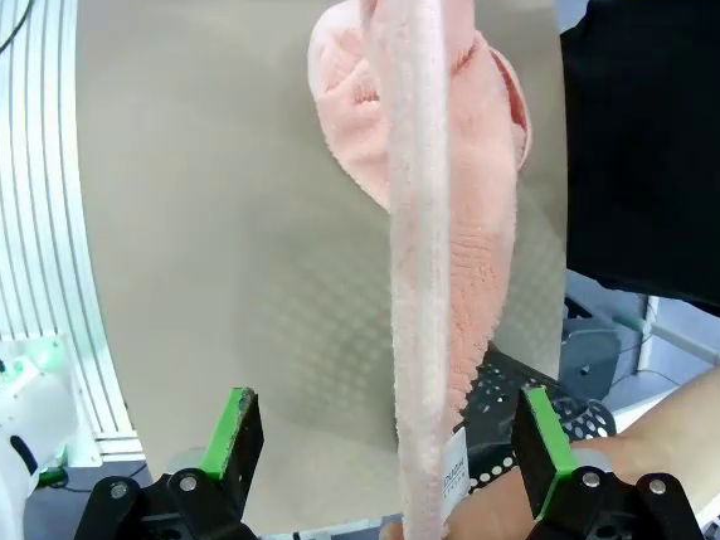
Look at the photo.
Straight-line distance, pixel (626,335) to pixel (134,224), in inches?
~75.7 inches
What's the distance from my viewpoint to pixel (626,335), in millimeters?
~1737 millimeters
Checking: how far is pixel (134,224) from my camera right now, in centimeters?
~46.5 centimeters
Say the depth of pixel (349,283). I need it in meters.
~0.531 meters
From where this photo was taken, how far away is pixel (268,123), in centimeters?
~47.4 centimeters
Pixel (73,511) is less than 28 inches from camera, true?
no
